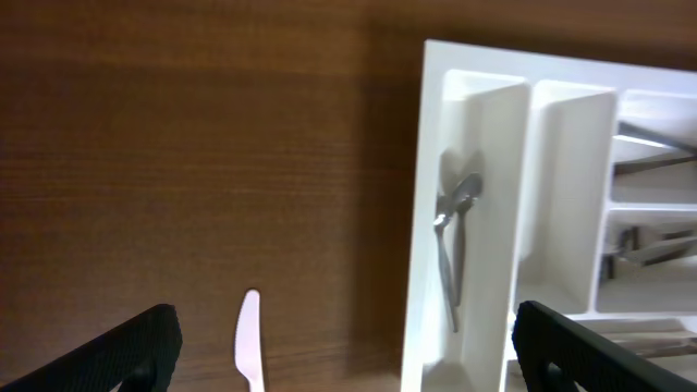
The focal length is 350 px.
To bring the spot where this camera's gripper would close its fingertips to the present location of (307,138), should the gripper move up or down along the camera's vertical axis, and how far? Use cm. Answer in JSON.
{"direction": "up", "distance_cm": 8.3}

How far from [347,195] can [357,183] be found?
1.4 cm

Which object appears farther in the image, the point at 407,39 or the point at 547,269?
the point at 547,269

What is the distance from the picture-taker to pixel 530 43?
0.327 m

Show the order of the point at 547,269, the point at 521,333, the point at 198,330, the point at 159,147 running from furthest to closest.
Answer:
1. the point at 547,269
2. the point at 198,330
3. the point at 159,147
4. the point at 521,333

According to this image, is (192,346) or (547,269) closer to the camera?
(192,346)

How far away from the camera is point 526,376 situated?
0.090 meters

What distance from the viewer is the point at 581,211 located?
31.4 centimetres

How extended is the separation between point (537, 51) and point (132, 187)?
0.377 metres

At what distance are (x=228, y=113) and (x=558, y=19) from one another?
314mm

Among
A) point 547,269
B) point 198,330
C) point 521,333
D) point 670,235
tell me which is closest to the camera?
point 521,333

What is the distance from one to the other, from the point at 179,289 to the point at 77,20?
8.76 inches

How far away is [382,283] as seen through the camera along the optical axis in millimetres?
330

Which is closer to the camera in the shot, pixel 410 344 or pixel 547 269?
pixel 410 344

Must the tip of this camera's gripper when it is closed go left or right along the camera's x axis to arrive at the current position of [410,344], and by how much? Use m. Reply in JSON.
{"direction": "right", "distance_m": 0.050}

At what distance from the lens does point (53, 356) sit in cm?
28.6

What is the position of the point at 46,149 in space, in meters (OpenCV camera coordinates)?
(-0.234, -0.036, 0.270)

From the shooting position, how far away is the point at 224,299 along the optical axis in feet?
1.004

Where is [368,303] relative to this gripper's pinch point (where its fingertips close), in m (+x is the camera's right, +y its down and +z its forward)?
(0.018, 0.065, 0.234)

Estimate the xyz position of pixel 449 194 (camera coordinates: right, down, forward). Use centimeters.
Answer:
(9.0, -0.2, 32.2)

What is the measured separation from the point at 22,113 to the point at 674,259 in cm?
62.2

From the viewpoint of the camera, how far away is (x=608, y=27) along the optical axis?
0.339 metres

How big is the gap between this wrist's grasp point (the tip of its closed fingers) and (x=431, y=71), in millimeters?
223

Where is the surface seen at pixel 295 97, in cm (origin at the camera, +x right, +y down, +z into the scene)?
(-4.6, -8.4, 29.8)

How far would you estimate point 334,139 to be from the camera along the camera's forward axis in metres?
0.307

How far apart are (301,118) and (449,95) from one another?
12.9 cm

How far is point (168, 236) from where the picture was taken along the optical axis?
29.3cm
